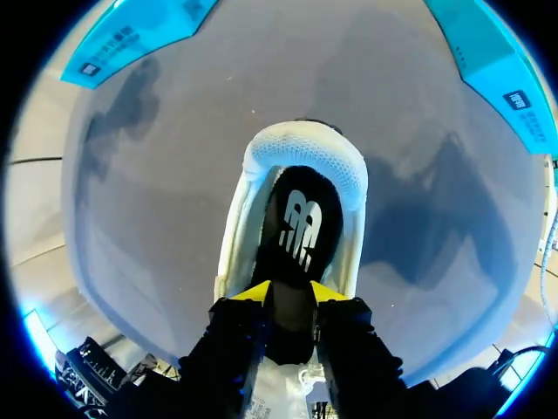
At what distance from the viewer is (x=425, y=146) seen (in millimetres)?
152

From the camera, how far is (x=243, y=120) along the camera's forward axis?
16.1 cm

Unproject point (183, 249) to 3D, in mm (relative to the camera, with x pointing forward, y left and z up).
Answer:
(188, 127, -41)

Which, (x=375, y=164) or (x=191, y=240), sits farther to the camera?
(x=191, y=240)

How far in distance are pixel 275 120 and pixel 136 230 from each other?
0.234m

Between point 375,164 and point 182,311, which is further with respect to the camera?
point 182,311

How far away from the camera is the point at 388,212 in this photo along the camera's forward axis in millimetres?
167

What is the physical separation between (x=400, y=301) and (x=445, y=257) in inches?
3.25

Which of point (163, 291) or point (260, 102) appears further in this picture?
point (163, 291)

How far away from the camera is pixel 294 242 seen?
0.136 metres

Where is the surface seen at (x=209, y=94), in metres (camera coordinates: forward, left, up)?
(0.157, 0.090, 0.133)

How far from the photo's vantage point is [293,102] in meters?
0.155

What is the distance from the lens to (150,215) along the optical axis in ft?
0.604

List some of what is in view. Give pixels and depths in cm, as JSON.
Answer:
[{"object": "black logo-printed insole", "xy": [296, 228], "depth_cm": 13.5}]

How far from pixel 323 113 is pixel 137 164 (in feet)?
0.786

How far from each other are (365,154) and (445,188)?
11.2 cm

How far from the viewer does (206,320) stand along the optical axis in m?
0.205

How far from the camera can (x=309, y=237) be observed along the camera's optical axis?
13.4 centimetres
